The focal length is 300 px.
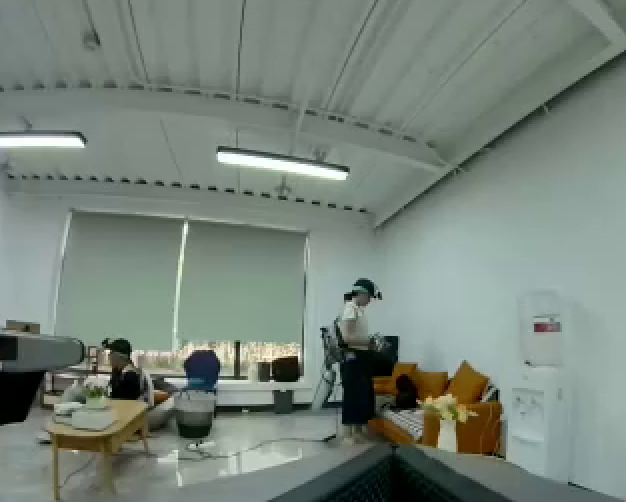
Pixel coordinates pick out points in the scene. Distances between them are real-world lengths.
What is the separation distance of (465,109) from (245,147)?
7.142ft

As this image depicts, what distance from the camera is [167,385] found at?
11.232ft

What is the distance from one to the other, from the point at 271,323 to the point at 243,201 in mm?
1746

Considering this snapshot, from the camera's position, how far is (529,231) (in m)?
1.84

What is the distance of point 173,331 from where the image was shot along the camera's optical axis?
4.07 metres

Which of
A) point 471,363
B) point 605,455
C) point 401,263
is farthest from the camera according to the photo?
point 401,263

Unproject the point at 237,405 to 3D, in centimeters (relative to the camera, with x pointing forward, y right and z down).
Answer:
(377.2, -107.8, 197.5)

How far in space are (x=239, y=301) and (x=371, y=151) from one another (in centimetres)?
273.7

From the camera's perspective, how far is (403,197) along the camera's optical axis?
3.72m

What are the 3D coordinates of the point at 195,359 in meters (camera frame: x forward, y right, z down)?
(3.661, -1.503, 1.282)

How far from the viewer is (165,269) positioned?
4.26 metres

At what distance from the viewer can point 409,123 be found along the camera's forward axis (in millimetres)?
2565

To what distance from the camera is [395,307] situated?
3.87m

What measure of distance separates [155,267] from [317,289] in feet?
7.54

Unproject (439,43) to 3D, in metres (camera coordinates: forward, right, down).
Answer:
(1.740, 0.743, -1.412)

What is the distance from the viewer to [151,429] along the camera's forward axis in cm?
282.8

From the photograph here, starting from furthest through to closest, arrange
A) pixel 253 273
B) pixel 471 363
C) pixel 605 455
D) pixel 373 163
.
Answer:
1. pixel 253 273
2. pixel 373 163
3. pixel 471 363
4. pixel 605 455

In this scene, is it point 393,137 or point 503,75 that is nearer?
point 503,75

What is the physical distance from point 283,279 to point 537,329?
3544 mm

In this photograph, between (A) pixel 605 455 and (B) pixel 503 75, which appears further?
(B) pixel 503 75

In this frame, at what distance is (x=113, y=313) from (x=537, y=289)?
4892mm

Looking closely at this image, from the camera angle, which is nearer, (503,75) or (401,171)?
(503,75)

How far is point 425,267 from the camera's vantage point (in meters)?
3.24
